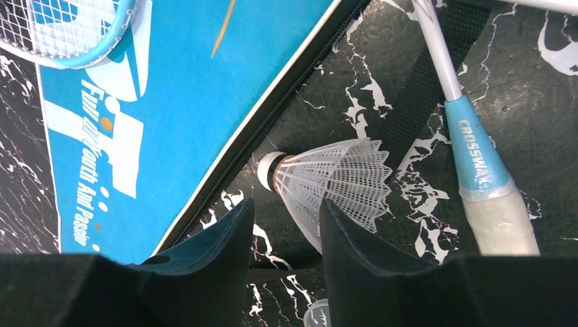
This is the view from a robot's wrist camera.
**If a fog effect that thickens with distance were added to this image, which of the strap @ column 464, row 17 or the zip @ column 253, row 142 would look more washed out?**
the zip

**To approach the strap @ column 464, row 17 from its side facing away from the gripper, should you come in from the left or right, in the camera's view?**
right

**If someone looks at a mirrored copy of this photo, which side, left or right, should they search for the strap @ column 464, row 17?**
left

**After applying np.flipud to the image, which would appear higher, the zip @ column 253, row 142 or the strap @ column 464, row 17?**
the zip

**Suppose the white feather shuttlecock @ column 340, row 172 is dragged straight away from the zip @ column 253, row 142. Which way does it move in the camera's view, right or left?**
right

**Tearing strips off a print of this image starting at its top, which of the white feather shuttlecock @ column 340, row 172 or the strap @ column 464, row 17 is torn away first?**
the strap

